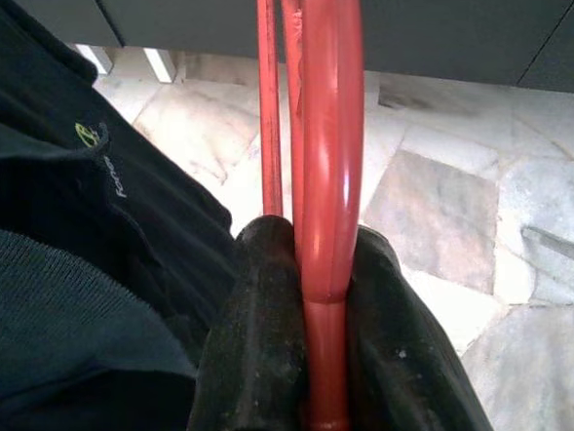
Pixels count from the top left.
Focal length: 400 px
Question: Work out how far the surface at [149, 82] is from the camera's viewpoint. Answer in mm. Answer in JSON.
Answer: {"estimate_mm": 1028}

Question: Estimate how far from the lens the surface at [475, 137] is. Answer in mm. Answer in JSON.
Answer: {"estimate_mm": 902}

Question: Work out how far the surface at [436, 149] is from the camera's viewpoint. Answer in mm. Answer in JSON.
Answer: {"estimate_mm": 898}

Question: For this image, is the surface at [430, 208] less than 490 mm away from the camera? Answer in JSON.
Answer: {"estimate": false}

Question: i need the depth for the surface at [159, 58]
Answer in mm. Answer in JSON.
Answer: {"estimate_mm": 958}

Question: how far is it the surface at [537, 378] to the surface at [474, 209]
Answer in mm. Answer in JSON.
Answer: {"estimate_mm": 340}

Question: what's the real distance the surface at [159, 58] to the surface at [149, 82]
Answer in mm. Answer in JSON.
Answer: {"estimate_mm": 92}

